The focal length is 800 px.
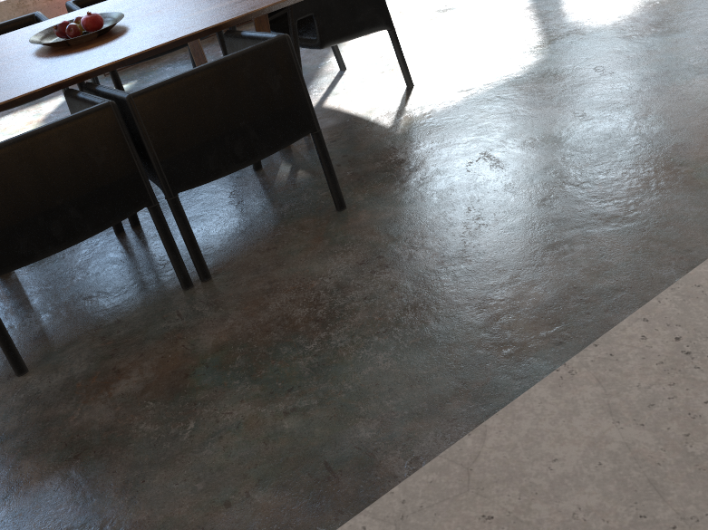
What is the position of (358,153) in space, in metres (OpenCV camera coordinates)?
(0.02, -0.53, 3.85)

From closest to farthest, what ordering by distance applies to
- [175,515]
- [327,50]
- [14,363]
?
1. [175,515]
2. [14,363]
3. [327,50]

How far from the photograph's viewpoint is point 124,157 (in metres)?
2.86

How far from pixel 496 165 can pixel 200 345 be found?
152cm

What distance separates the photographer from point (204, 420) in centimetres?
240

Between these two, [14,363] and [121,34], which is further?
[121,34]

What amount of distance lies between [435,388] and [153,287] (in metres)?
1.33

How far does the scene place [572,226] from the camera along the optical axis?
9.56 feet

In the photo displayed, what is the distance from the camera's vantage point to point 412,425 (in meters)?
2.21

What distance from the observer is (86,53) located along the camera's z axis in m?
3.39

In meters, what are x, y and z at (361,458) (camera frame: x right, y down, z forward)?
(0.02, 0.52, 2.14)

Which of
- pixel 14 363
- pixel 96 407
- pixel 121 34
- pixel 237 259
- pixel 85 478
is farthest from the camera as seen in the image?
pixel 121 34

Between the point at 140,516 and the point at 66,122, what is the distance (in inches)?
53.8

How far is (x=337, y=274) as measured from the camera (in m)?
2.96

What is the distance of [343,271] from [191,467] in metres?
1.00

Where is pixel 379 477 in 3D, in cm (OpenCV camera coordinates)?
(7, 55, 207)

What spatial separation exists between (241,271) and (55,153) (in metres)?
0.80

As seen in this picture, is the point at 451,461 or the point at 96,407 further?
the point at 96,407

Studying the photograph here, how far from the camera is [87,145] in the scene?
279 cm

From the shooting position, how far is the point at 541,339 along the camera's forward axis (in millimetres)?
2411

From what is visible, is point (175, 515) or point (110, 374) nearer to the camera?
point (175, 515)

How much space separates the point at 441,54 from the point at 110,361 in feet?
9.75

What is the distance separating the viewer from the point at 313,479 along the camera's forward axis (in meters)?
2.11
